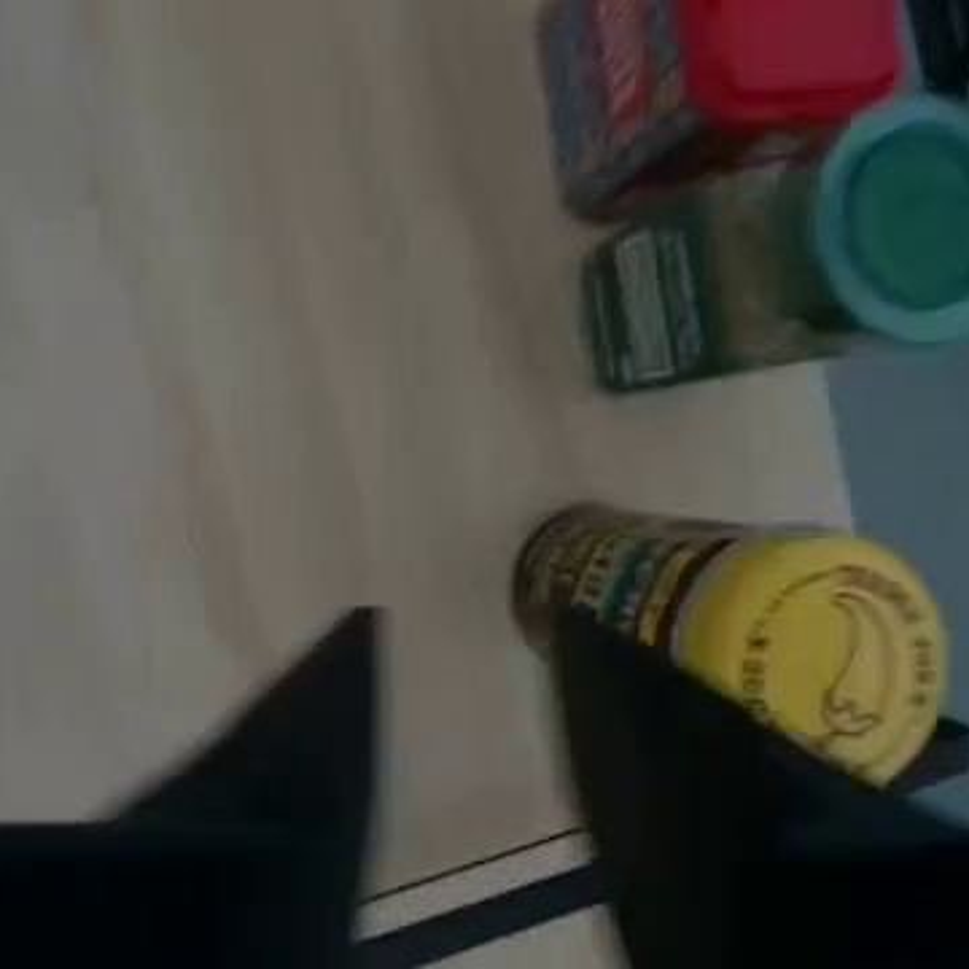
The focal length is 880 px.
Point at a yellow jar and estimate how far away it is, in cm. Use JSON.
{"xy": [755, 633], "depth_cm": 15.5}
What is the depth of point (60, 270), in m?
0.367
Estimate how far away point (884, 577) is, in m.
0.159
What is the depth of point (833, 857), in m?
0.047
